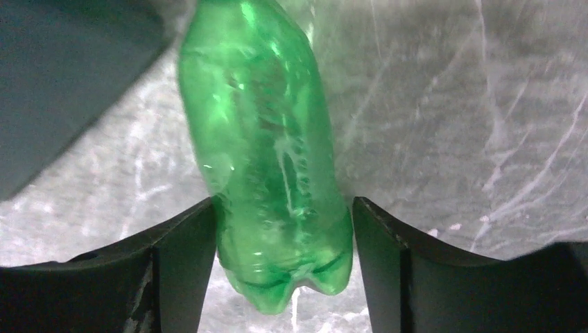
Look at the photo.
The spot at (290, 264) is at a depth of 4.9 in.
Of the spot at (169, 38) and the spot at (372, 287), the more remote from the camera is the spot at (169, 38).
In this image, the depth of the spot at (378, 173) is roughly 6.0 in.
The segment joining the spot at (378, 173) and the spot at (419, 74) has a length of 2.0 in.
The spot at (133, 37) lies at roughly 5.7 in from the camera.
